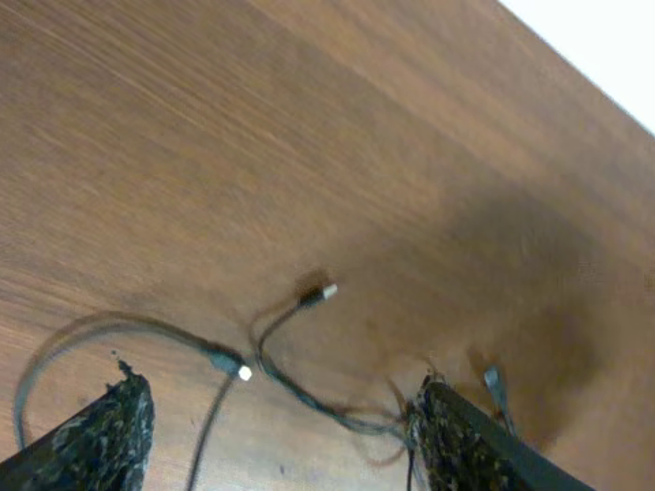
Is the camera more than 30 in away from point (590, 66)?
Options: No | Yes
No
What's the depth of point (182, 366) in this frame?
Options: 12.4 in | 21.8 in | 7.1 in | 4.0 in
12.4 in
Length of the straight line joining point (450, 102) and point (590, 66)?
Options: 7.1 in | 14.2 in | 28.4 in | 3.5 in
7.1 in
